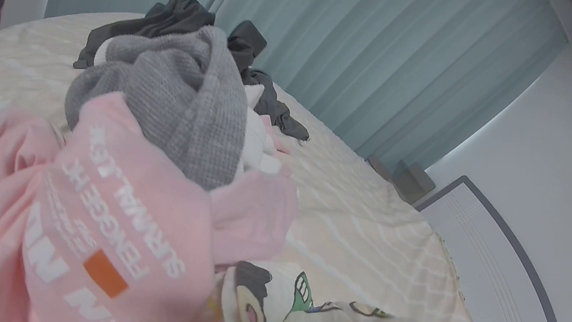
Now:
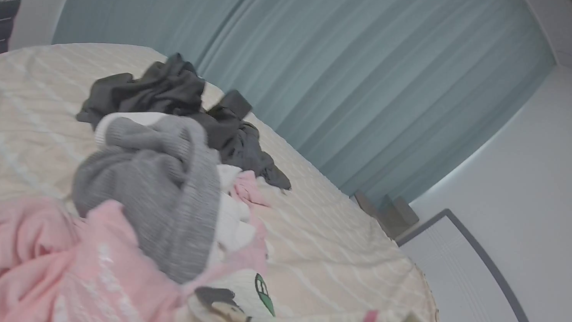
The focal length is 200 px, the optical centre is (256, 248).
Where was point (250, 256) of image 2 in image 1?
[281, 183]
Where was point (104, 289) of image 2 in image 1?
[90, 175]
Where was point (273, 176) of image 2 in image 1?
[289, 125]
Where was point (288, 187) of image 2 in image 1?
[306, 137]
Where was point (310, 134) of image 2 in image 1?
[321, 94]
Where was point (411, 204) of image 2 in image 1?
[427, 170]
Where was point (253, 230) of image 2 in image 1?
[278, 164]
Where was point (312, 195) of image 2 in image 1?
[329, 151]
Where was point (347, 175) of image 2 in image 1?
[361, 139]
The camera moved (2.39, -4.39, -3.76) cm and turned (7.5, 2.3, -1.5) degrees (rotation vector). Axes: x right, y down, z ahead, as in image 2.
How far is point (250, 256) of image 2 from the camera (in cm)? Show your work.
Same point in image 1: (281, 183)
Lens distortion: small
Corrected for the turn = (281, 183) rotated by (-7.5, -2.3, 1.5) degrees = (273, 212)
Shift in y = 212 - 256 = -44 px
Pixels from centre = 212 - 248 = -36 px
Depth = (focal length * move down - pixels from centre * move ahead) / shift = (200 * (-4.39) - (-36) * (-3.76)) / (-44) = (-878 - 135.36) / (-44) = -1013.36 / (-44) = 23.0 cm
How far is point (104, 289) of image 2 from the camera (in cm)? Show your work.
Same point in image 1: (90, 175)
Lens distortion: too large to triangulate
Depth ≈ 9.5 cm
